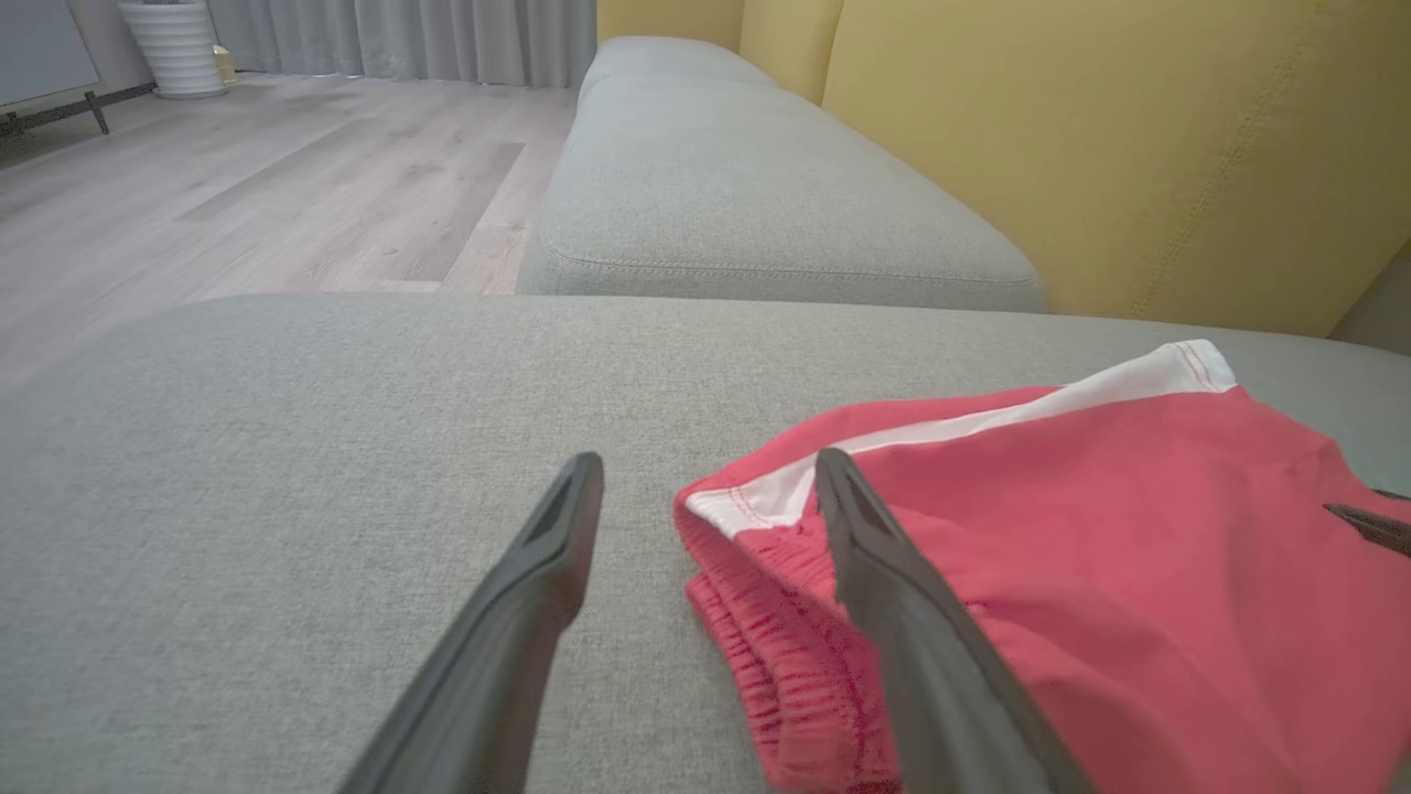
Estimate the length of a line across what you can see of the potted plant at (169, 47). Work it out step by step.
Actual span ≈ 29.5 cm
Edge pixels: (142, 53), (213, 38)
Span in pixels = sqrt((213 - 142)^2 + (53 - 38)^2) = 73 px
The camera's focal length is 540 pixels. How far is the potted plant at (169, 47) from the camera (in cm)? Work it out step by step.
Distance = focal length * actual span / span in pixels = 540 * 29.5 / 73 = 218.2 cm
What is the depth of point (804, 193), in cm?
59.0
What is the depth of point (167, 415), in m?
0.23
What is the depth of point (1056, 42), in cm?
61.6
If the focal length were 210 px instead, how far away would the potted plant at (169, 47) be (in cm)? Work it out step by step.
Distance = focal length * actual span / span in pixels = 210 * 29.5 / 73 = 84.9 cm
